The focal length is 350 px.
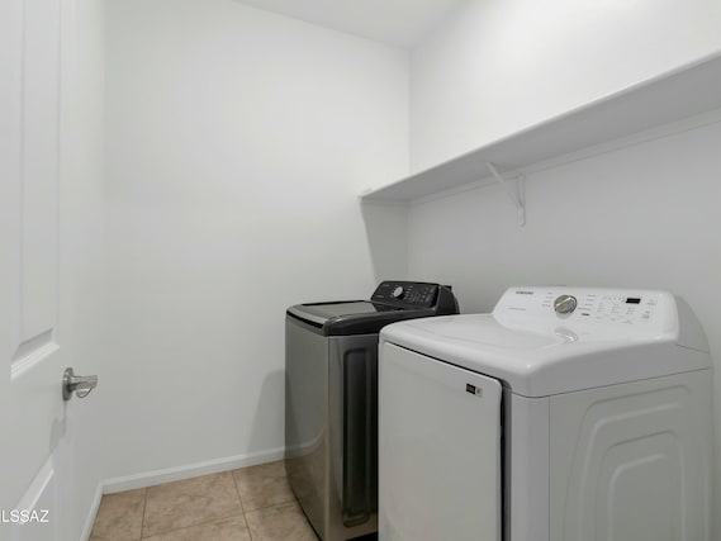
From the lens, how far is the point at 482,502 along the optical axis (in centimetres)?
81

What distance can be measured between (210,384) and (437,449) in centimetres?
139

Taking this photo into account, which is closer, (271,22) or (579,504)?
(579,504)

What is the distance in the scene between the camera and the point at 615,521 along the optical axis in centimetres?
82

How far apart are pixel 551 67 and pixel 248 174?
154cm

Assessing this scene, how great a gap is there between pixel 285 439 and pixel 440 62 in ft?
7.75

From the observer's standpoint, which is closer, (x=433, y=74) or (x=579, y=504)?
(x=579, y=504)

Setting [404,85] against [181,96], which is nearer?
[181,96]

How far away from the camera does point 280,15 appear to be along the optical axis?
80.7 inches

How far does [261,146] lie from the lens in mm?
2000

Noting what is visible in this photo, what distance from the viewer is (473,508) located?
0.83m

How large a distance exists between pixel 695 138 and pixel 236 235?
6.26 feet

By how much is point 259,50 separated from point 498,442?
2232 millimetres

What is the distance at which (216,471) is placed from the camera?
1.86 meters

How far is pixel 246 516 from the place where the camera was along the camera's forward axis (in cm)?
154

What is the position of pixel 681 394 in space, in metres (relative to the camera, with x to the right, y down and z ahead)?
(0.81, 0.31, 0.93)

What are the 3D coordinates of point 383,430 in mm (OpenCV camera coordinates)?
(73, 535, 1181)

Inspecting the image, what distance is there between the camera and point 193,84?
184cm

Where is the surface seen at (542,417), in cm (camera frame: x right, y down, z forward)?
(37, 30, 73)

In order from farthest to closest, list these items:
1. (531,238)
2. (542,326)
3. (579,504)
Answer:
1. (531,238)
2. (542,326)
3. (579,504)

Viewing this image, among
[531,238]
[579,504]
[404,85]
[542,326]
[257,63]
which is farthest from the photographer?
[404,85]

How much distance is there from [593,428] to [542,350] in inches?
7.4

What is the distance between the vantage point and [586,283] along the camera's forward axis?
1387 millimetres
